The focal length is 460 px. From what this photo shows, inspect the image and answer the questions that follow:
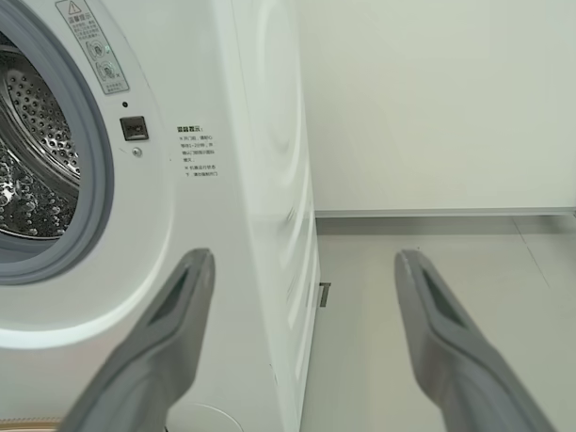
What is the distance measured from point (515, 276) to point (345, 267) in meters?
0.36

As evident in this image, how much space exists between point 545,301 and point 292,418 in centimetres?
58.9

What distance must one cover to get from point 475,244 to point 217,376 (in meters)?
0.78

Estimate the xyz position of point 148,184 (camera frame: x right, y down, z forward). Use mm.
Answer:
(-137, -31, 444)

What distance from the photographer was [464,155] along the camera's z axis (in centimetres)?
103.0

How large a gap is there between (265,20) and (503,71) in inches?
24.51

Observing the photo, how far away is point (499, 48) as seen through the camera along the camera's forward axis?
93.0 centimetres

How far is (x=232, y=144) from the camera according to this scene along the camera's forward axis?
0.40m

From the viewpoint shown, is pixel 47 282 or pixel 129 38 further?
pixel 47 282

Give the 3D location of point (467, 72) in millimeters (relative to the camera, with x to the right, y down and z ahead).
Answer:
(353, -288, 958)

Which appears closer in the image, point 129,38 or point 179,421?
point 129,38

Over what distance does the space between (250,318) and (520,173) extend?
0.80 m

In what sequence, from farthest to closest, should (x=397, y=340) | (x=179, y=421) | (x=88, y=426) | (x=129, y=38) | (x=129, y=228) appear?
1. (x=397, y=340)
2. (x=179, y=421)
3. (x=129, y=228)
4. (x=129, y=38)
5. (x=88, y=426)

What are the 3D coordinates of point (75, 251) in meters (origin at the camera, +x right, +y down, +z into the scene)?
(-0.230, 0.037, 0.486)

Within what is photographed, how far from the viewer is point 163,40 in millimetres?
371

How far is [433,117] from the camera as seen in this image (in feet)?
3.29

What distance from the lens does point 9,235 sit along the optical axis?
1.870ft

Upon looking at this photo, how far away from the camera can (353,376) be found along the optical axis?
0.76 meters

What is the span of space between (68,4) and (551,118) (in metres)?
0.93

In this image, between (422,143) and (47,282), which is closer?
(47,282)

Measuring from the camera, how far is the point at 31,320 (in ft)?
1.77

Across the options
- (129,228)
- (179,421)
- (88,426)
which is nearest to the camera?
(88,426)

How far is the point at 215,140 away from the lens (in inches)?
15.71
